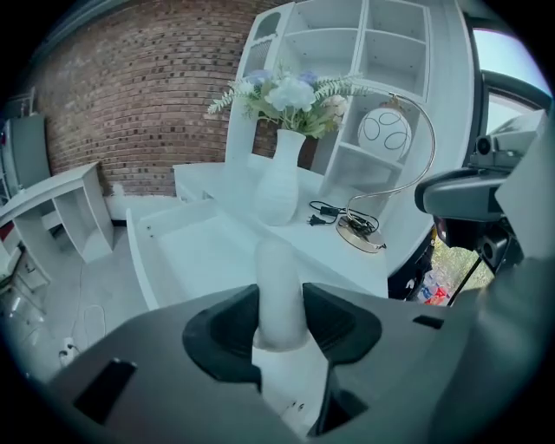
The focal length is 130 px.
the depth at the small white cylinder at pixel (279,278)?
0.094 meters.

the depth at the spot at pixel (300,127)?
0.215 meters.

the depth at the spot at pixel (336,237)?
0.335 meters.

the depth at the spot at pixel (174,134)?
0.796 meters.

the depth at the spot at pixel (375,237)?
0.330 meters.

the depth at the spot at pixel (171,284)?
0.241 meters.

